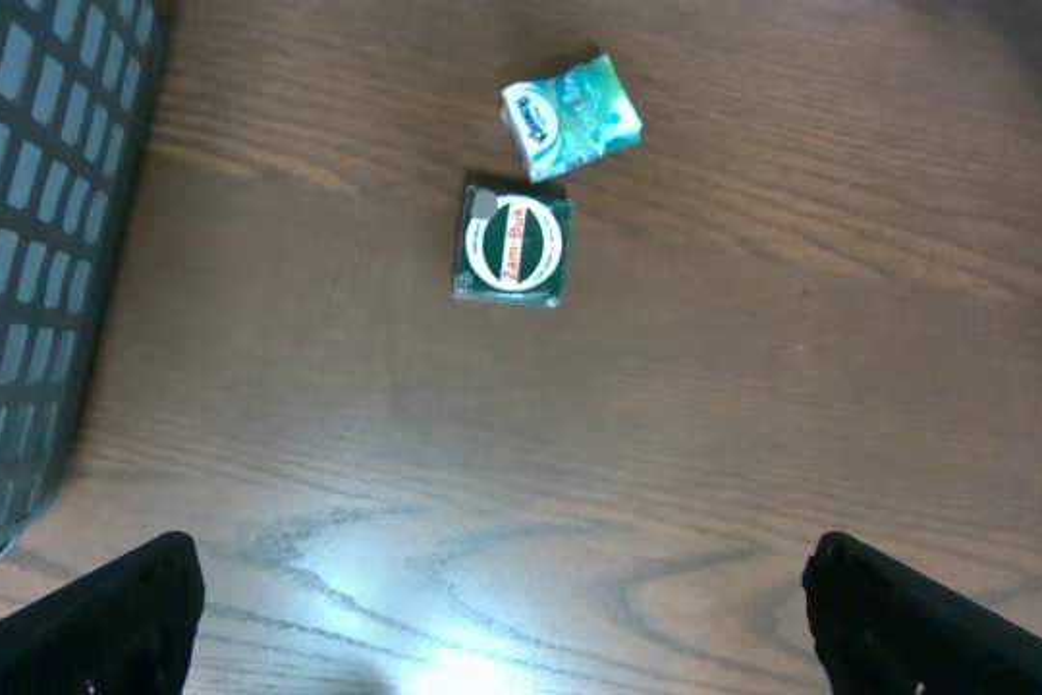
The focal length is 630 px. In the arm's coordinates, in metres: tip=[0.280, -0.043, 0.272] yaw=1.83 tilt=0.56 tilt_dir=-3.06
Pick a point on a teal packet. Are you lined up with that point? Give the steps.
Teal packet: pixel (574, 122)
Going straight down, the gripper lands at: (444, 450)
Gap right in the picture ≈ 0.070 m
Gap up in the picture ≈ 0.188 m
Picture right, in the arm's axes = (cos(yaw), sin(yaw)) = (cos(1.83), sin(1.83)) = (-0.256, 0.967)
Picture up, in the arm's axes = (-sin(yaw), cos(yaw)) = (-0.967, -0.256)
Move = gap right × picture right + gap up × picture up = 0.070 × (-0.256, 0.967) + 0.188 × (-0.967, -0.256) = (-0.200, 0.020) m
Goal = tip + move = (0.280, -0.043) + (-0.200, 0.020) = (0.080, -0.023) m
Length of the move = √((-0.200)² + 0.020²) = 0.201 m
Lined up (within 0.02 m)? 0.201 ≥ 0.02, so no
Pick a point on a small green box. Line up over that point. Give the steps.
Small green box: pixel (518, 222)
Going straight down, the gripper lands at: (444, 450)
Gap right in the picture ≈ 0.040 m
Gap up in the picture ≈ 0.131 m
Picture right, in the arm's axes = (cos(yaw), sin(yaw)) = (cos(1.83), sin(1.83)) = (-0.256, 0.967)
Picture up, in the arm's axes = (-sin(yaw), cos(yaw)) = (-0.967, -0.256)
Move = gap right × picture right + gap up × picture up = 0.040 × (-0.256, 0.967) + 0.131 × (-0.967, -0.256) = (-0.137, 0.005) m
Goal = tip + move = (0.280, -0.043) + (-0.137, 0.005) = (0.143, -0.038) m
Length of the move = √((-0.137)² + 0.005²) = 0.137 m
Lined up already (within 0.02 m)? 0.137 ≥ 0.02, so no
